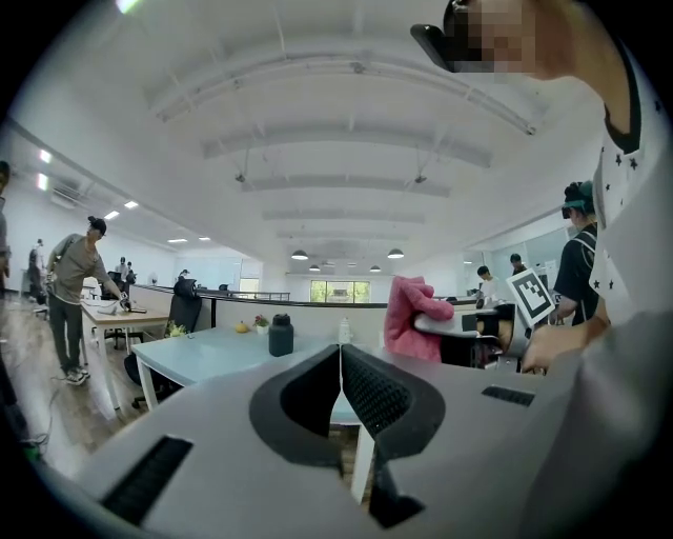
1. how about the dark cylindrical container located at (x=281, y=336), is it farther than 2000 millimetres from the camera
nope
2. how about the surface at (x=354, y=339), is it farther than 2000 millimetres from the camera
nope
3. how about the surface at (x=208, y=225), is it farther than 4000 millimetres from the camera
nope
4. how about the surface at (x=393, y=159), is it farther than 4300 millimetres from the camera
nope
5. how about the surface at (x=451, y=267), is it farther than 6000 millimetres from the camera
nope
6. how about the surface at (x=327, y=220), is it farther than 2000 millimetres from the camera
yep
